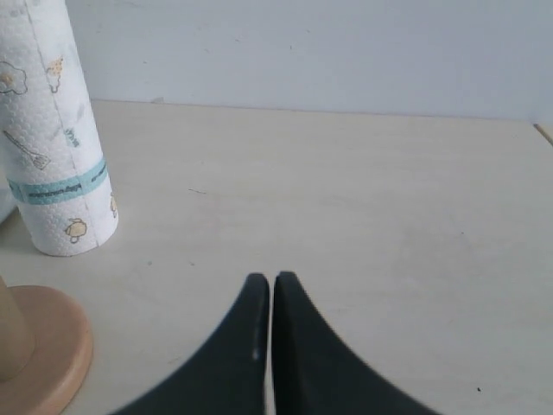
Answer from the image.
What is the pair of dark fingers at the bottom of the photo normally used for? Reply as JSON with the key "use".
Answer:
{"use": "gripping objects"}
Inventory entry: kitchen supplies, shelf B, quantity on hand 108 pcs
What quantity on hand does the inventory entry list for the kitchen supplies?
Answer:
108 pcs
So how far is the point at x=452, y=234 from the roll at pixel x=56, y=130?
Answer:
386 millimetres
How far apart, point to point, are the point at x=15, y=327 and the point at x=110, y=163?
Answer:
287 millimetres
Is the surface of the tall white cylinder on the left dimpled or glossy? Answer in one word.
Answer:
Dimpled
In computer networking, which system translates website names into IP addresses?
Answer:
The Domain Name System (DNS)
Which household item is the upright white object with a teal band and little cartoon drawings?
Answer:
It is a roll of paper towels.
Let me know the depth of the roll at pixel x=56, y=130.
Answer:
345 millimetres
